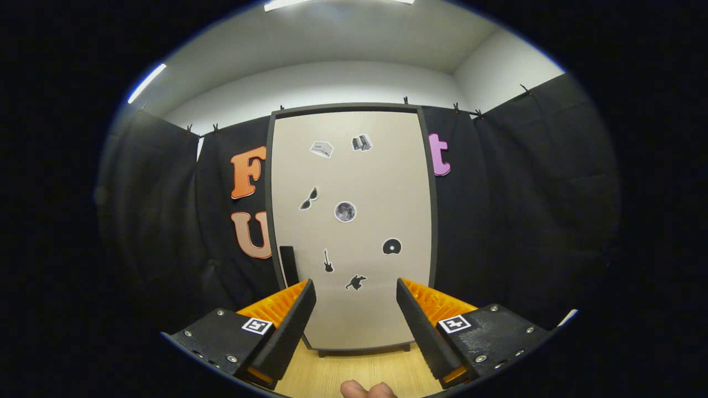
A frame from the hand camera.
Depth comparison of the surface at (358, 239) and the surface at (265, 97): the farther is the surface at (265, 97).
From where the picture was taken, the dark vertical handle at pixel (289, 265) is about 32.4 centimetres away.
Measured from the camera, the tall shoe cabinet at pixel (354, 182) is 33.6 centimetres away.
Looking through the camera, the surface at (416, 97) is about 93.6 centimetres away.
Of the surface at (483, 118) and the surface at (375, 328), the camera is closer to the surface at (375, 328).
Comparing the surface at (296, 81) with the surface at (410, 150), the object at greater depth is the surface at (296, 81).
